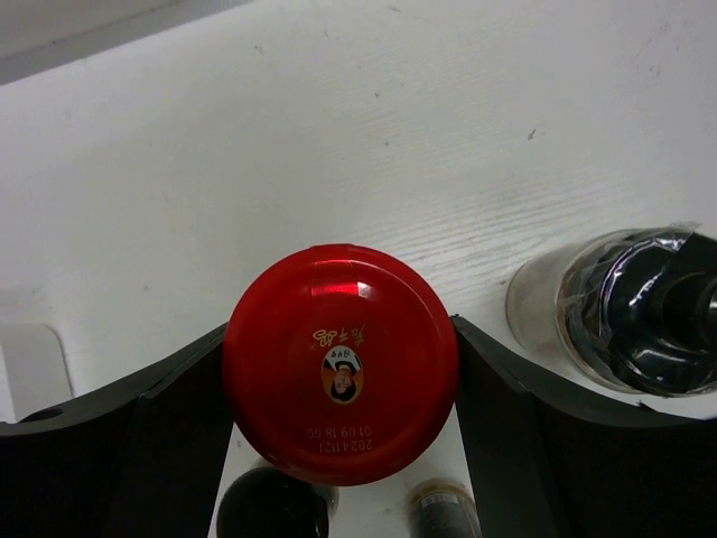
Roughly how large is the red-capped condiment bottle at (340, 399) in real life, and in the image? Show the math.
Physical span ~ 6.6 cm
Edges: (340, 244), (340, 484)
Span in pixels = 484 - 244 = 240 px
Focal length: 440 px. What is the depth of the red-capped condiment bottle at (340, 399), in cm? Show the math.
Distance from the camera = focal length * physical span / span in pixels = 440 * 6.6 / 240 = 12.1 cm
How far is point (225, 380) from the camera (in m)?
0.121
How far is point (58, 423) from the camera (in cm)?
6.8
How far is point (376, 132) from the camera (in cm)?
27.1
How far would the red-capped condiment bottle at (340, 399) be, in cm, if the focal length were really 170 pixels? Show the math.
Distance from the camera = focal length * physical span / span in pixels = 170 * 6.6 / 240 = 4.7 cm
